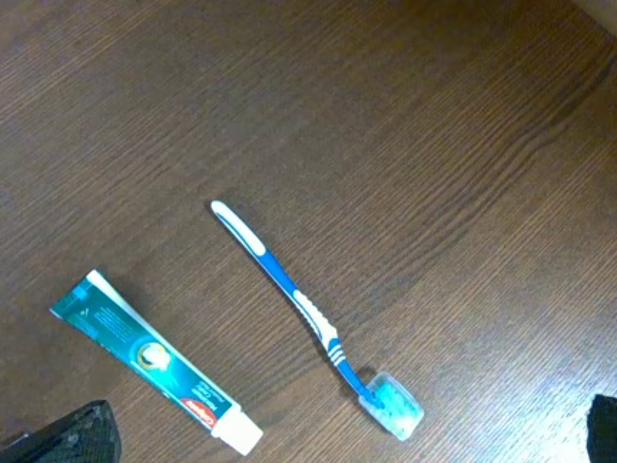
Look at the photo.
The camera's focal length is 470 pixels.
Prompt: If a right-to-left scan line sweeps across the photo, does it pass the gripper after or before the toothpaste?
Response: Before

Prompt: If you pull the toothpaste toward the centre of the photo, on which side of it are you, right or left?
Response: Right

